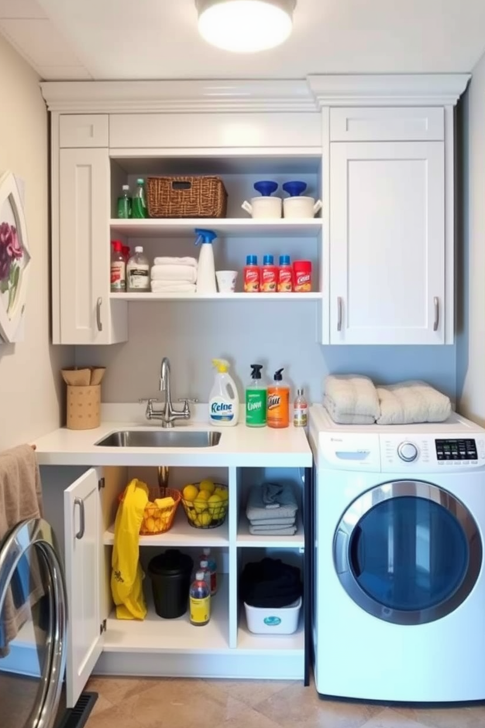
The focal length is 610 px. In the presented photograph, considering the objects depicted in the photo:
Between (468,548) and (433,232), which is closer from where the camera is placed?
(468,548)

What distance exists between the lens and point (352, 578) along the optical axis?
205 centimetres

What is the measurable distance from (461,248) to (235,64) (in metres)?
1.16

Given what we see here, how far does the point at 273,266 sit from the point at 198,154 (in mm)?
536

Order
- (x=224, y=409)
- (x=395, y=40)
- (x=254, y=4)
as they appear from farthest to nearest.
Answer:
1. (x=224, y=409)
2. (x=395, y=40)
3. (x=254, y=4)

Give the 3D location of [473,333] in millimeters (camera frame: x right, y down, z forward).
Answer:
(915, -120, 2439)

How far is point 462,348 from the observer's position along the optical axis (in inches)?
102

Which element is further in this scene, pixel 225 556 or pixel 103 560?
pixel 225 556

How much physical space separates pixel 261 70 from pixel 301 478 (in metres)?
1.69

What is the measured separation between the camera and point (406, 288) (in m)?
2.44

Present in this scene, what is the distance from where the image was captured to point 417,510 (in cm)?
206

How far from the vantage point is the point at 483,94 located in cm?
227

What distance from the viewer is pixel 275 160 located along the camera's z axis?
2.55m

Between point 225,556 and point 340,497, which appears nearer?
point 340,497

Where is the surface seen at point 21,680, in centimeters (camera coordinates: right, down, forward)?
(-64, 92, 175)

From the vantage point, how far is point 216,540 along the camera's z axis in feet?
7.41

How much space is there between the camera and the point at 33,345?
2.32 meters

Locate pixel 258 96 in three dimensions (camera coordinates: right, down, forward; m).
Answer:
(0.06, -1.05, 2.43)

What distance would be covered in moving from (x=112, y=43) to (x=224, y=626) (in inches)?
85.2

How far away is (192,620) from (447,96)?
7.42 feet

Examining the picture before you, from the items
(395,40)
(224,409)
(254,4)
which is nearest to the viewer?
(254,4)

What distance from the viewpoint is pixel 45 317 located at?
246cm

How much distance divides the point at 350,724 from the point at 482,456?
0.99 metres
